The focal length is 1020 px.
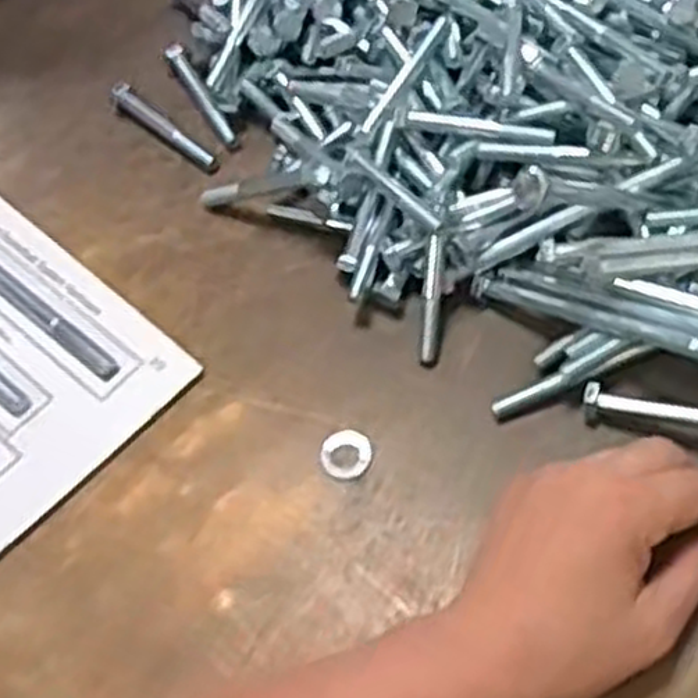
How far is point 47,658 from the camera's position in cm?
44.1

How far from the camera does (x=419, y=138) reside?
53.1 centimetres

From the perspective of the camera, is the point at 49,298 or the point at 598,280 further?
the point at 49,298

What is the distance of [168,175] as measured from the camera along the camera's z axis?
58.0cm

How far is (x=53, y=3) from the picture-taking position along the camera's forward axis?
67.9 cm

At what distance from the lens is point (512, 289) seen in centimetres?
50.4

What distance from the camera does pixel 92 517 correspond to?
0.474 metres

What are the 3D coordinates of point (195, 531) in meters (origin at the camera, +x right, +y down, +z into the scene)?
(-0.066, 0.079, 0.467)

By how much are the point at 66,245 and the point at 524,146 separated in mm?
250

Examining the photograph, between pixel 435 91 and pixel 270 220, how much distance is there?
114mm

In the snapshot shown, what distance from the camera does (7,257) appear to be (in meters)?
0.560

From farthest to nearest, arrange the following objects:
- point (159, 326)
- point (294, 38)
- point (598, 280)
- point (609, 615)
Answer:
point (294, 38) → point (159, 326) → point (598, 280) → point (609, 615)

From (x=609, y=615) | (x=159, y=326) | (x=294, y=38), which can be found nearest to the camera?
(x=609, y=615)

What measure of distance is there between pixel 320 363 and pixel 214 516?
0.088 metres

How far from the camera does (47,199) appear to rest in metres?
0.588

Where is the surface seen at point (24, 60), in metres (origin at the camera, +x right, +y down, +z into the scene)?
(-0.205, -0.186, 0.659)

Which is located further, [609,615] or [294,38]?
[294,38]

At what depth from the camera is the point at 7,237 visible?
0.567 meters

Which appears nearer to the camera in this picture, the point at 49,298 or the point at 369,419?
the point at 369,419

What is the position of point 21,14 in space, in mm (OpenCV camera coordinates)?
(-214, -222, 679)

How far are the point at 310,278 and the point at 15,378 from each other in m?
0.151

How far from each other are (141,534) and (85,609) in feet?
0.123

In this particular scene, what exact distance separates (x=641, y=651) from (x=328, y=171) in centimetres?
27.3
